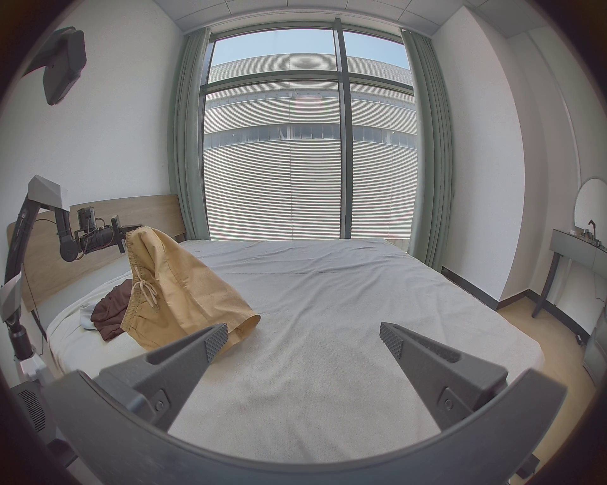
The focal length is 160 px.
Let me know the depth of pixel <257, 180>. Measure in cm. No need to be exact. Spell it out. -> One hundred forty-eight centimetres.
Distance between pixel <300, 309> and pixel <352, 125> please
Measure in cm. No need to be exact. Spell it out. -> One hundred fifty-one centimetres.
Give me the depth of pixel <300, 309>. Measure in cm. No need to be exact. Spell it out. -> Fifty-five centimetres.
